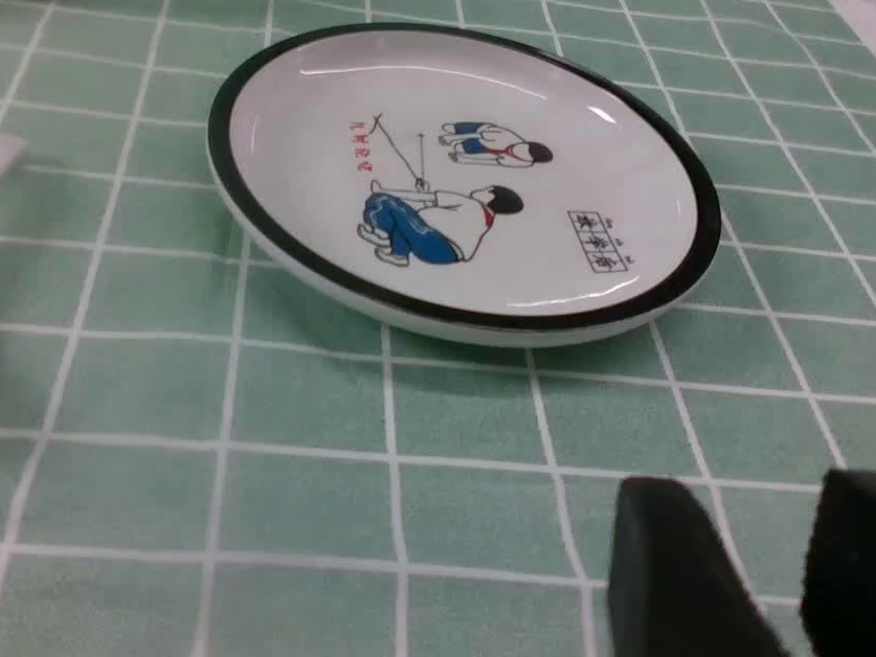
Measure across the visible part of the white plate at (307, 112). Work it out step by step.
Actual span ≈ 18.9 cm
Opposite edges: (207, 126), (718, 245)
Span in the image = √((718 − 207)² + (245 − 126)²) = 525 px
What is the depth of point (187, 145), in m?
0.37
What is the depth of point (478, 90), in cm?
42.1
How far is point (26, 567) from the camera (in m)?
0.23
